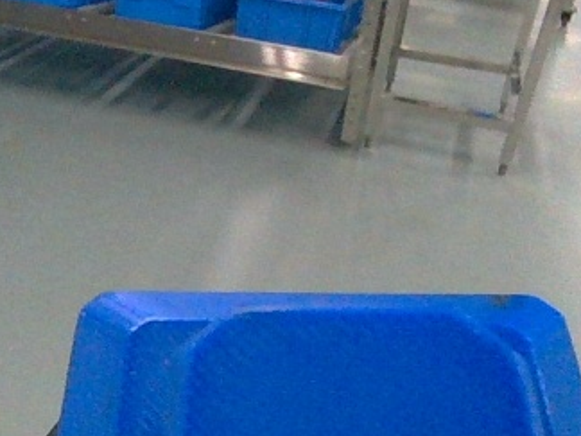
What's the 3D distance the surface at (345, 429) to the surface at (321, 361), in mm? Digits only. 6
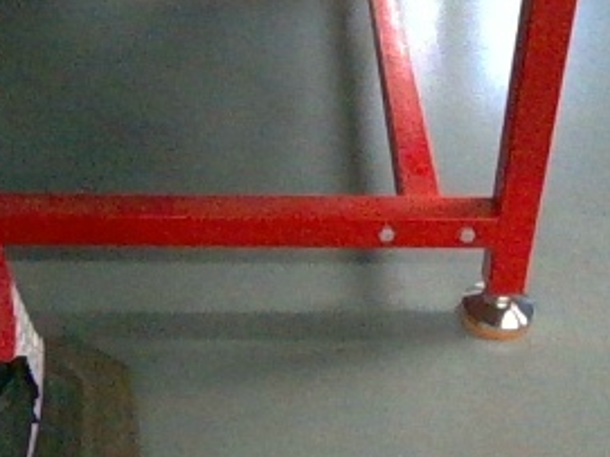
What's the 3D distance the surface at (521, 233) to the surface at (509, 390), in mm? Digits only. 157
